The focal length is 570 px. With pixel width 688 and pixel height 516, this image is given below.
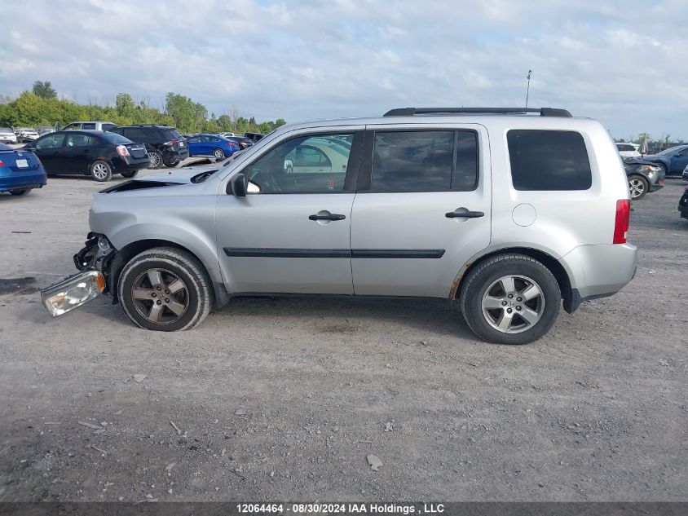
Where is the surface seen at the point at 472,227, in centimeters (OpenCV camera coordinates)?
(103, -25, 456)

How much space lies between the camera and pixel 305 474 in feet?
9.93

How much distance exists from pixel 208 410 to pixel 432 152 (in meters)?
2.65

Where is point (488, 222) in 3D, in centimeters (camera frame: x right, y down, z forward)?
(115, -29, 454)

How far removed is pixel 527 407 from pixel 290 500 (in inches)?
68.3

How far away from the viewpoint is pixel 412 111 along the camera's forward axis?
197 inches

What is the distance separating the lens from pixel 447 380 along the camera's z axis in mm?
4128

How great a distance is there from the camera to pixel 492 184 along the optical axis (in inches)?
179

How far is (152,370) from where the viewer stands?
4294 millimetres

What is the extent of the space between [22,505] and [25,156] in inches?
459

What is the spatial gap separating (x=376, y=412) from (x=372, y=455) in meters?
0.48

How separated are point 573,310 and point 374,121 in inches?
89.3

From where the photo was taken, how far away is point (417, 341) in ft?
15.9

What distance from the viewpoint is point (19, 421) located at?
353cm

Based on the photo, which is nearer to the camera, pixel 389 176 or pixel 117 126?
pixel 389 176

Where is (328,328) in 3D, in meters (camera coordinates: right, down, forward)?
(-0.14, 0.64, 5.14)

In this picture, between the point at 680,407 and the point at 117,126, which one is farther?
the point at 117,126

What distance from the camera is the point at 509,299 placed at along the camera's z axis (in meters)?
4.66

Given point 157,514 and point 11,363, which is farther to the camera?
point 11,363

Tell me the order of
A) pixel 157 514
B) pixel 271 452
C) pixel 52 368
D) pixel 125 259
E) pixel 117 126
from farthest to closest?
pixel 117 126 > pixel 125 259 > pixel 52 368 > pixel 271 452 > pixel 157 514

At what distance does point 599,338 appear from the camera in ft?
16.1

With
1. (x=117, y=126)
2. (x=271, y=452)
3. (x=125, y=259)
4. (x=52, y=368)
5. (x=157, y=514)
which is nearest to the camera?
(x=157, y=514)

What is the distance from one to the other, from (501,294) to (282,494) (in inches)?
101
